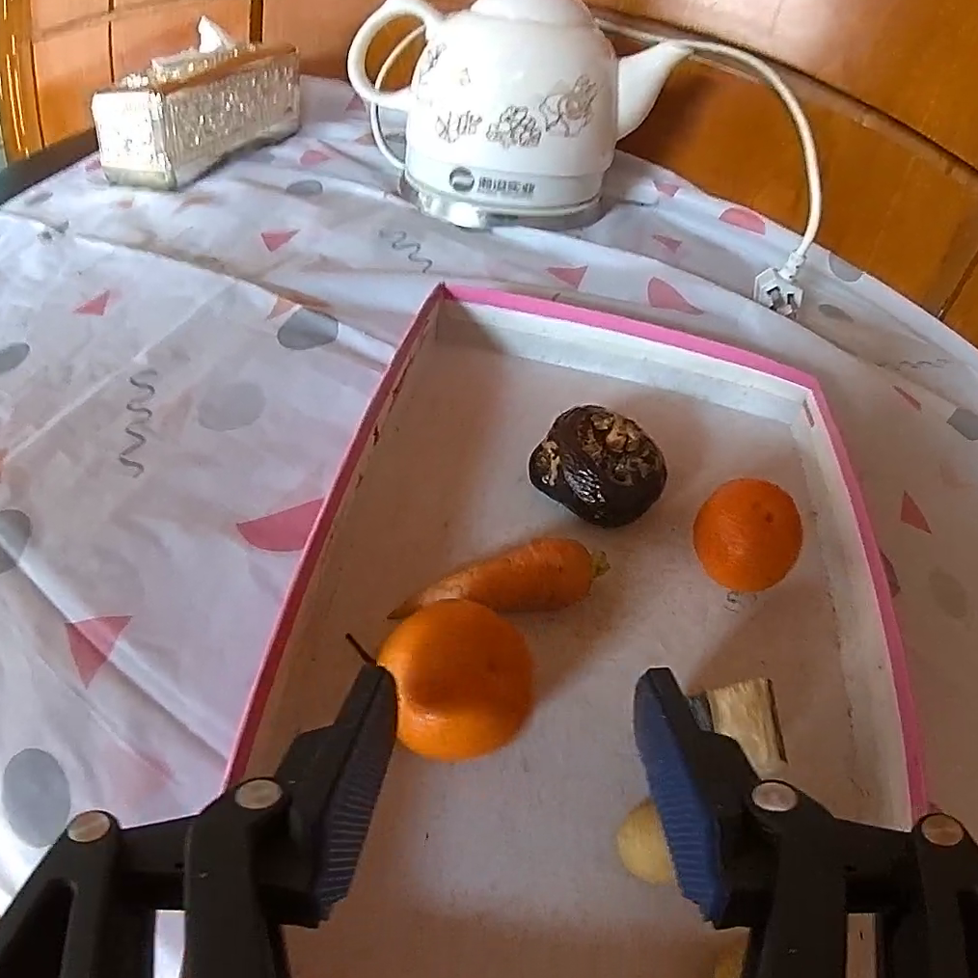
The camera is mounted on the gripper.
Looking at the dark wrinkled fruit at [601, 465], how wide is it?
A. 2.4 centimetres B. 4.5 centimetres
B
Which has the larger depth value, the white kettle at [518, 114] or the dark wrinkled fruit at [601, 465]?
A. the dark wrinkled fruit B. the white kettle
B
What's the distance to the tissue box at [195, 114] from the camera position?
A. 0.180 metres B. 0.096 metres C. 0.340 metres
C
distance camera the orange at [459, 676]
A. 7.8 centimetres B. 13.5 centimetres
B
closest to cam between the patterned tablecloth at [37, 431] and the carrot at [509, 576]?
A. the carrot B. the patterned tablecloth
A
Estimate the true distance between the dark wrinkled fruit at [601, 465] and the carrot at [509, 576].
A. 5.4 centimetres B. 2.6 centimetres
A
